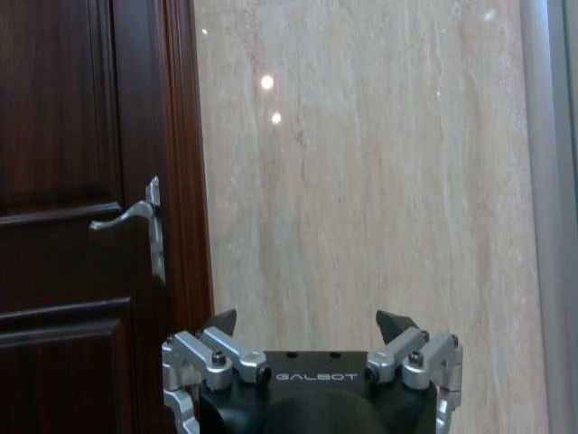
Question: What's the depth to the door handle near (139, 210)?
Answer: ~50.5 cm.

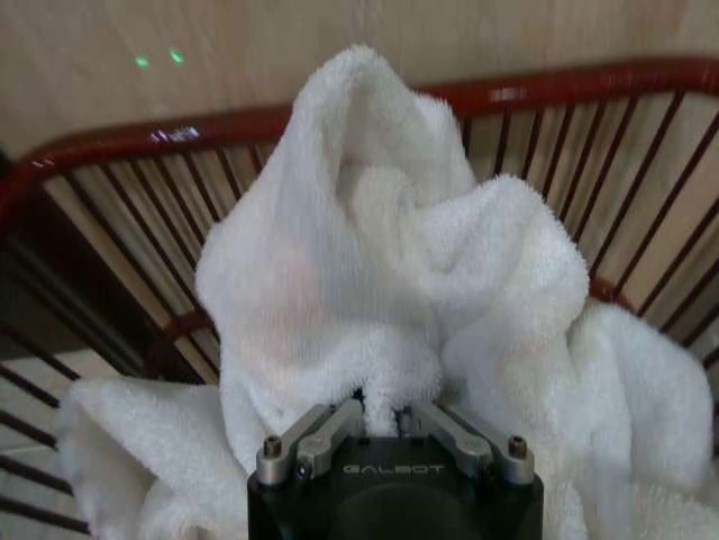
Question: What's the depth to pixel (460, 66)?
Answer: ~19.7 cm.

